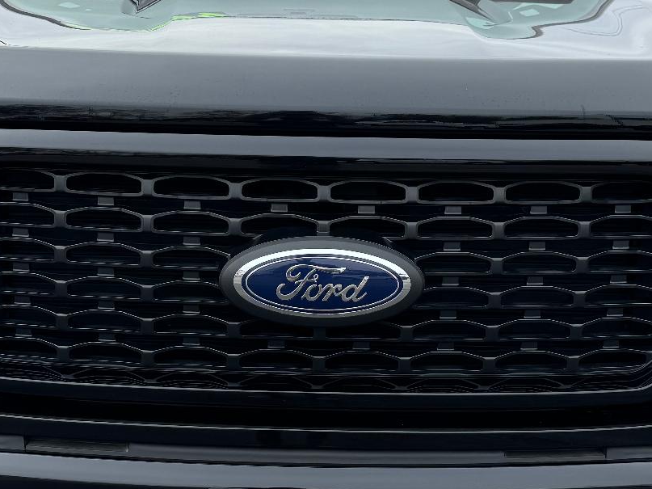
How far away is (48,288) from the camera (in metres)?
1.70

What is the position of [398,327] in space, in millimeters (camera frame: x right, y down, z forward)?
(109, 126, 1714)

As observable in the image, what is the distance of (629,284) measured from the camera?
1733mm

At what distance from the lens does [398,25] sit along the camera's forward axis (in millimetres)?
1965

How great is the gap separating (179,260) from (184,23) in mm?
466

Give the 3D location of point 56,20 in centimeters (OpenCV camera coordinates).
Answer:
(-47, -39, 193)

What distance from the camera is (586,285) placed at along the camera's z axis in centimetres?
173

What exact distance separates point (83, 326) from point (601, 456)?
0.81 m

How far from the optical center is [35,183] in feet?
5.45

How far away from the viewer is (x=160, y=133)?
1.63 m

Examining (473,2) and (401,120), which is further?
(473,2)

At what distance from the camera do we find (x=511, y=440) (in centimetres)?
174

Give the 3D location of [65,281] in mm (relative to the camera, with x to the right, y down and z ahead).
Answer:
(-393, 56, 1688)

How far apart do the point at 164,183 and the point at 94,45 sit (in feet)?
0.84

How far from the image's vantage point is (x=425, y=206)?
166 centimetres

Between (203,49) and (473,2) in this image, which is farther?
(473,2)

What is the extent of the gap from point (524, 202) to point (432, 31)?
0.40 metres

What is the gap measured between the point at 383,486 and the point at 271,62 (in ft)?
2.13

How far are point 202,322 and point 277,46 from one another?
1.45 ft

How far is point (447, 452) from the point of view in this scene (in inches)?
68.4
